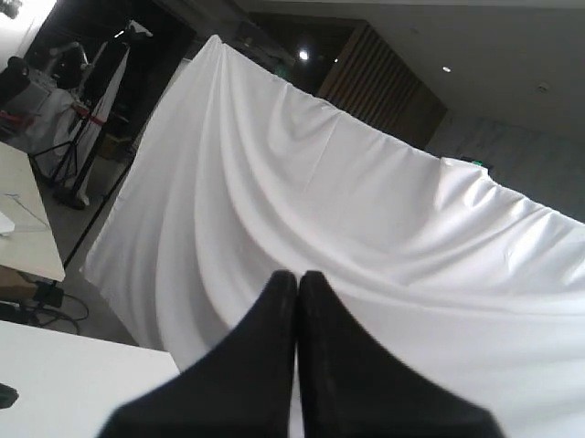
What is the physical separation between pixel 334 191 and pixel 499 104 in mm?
3767

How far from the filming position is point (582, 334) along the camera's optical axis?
1090 mm

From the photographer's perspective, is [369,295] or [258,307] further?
[369,295]

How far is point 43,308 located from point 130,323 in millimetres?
614

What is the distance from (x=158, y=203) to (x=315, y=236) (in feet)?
3.042

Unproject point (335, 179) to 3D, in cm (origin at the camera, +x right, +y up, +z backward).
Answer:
(17.0, 8.2, -174.1)

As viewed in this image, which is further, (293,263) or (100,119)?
(100,119)

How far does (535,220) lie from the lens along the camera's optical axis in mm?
1268

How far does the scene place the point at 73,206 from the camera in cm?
407.2

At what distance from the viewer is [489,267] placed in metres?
1.281

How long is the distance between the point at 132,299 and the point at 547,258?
177.1 centimetres

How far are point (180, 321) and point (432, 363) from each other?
108.2 centimetres

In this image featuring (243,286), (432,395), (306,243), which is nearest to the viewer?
(432,395)

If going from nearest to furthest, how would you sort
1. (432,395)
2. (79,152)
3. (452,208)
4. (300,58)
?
(432,395)
(452,208)
(79,152)
(300,58)

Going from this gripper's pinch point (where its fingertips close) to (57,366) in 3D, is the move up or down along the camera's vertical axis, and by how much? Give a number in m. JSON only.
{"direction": "down", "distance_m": 0.337}

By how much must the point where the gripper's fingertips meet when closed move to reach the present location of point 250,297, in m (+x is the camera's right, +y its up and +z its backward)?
(-0.164, -0.349, -1.661)

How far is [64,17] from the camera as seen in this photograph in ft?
14.249

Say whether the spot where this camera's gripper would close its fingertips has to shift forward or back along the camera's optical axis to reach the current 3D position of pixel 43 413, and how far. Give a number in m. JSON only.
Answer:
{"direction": "forward", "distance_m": 0.745}

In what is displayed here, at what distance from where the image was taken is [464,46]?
4103 mm

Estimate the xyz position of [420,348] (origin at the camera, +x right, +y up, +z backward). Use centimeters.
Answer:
(37.4, -43.2, -132.3)

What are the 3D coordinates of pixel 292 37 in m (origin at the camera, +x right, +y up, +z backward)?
(0.012, 1.972, -5.478)

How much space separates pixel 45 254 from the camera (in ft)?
4.778

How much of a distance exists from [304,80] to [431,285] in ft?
13.466

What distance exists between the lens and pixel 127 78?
496.6 cm

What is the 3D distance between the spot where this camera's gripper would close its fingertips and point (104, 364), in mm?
1158

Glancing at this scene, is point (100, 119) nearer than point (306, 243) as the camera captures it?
No

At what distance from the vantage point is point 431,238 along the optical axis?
4.631ft
